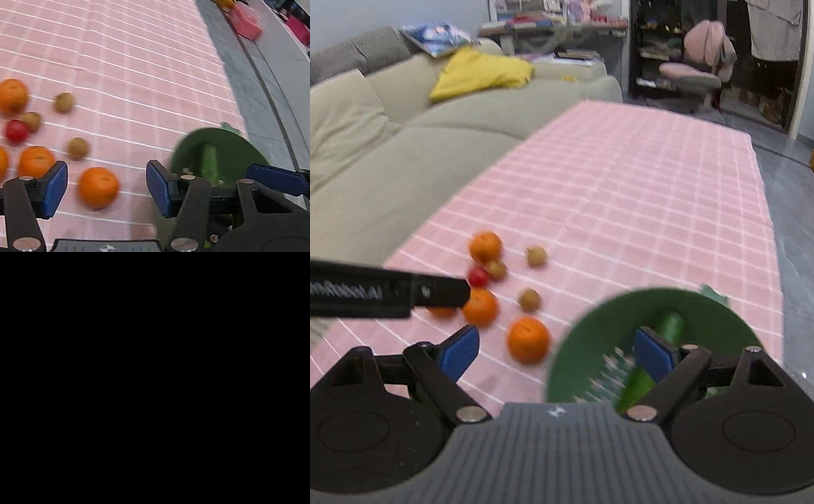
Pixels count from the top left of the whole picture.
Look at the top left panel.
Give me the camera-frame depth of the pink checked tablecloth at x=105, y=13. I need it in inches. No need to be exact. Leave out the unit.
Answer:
21
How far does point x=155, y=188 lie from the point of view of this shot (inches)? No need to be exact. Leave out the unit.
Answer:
5
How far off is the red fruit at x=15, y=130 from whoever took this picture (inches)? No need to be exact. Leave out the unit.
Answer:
11
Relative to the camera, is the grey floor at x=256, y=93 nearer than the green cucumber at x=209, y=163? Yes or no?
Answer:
no
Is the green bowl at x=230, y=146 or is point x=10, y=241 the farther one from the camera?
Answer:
green bowl at x=230, y=146
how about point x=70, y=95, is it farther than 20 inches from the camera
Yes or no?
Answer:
no
